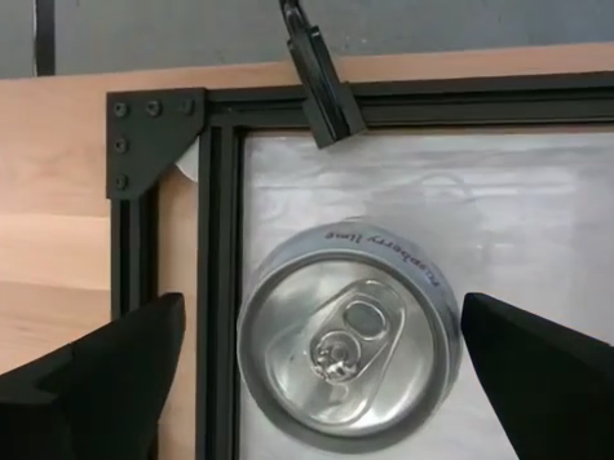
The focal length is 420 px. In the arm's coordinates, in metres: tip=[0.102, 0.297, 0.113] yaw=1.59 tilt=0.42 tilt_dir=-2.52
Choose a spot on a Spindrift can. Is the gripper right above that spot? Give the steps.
Spindrift can: pixel (350, 344)
Where the gripper would land: (324, 304)
Gap right in the image ≈ 0.008 m
Gap up in the image ≈ -0.010 m
Image right, in the arm's axes = (cos(yaw), sin(yaw)) = (cos(1.59), sin(1.59)) = (-0.019, 1.000)
Image up, in the arm's axes = (-sin(yaw), cos(yaw)) = (-1.000, -0.019)
Move = gap right × image right + gap up × image up = 0.008 × (-0.019, 1.000) + (-0.010) × (-1.000, -0.019) = (0.010, 0.008) m
Goal = tip + move = (0.102, 0.297) + (0.010, 0.008) = (0.112, 0.305) m
Distance to move = √(0.010² + 0.008²) = 0.013 m
Lined up (within 0.02 m)? 0.013 < 0.02, so yes
